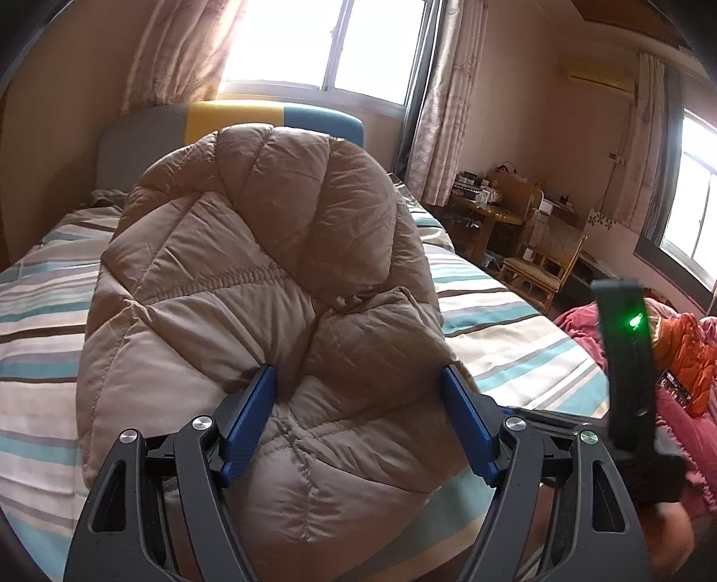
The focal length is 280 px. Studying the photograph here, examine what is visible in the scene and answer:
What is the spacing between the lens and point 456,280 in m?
0.49

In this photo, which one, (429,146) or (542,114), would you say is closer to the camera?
(429,146)

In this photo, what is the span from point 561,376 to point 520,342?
0.281 feet

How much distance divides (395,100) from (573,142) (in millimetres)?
1788

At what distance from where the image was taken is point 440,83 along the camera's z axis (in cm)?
109.6

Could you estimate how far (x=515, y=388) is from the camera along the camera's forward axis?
278 millimetres

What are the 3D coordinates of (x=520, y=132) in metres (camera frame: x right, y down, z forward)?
(1.325, -1.372, 1.705)

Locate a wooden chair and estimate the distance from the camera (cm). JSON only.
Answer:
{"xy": [546, 255], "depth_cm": 146.8}

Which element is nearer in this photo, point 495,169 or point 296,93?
point 296,93

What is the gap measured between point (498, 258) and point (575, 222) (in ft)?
4.05

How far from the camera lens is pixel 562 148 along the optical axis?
1.76 m

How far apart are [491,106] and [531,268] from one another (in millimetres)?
1236

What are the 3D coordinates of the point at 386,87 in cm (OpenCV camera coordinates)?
(14.7, -120.6, 124.6)

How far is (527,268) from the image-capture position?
1.37 meters

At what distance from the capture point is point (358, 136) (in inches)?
42.62

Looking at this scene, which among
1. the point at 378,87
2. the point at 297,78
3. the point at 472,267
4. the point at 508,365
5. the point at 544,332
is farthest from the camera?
the point at 378,87

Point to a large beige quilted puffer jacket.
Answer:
[251,269]

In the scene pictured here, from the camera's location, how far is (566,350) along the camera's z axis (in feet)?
1.21

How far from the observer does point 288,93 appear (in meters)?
1.06
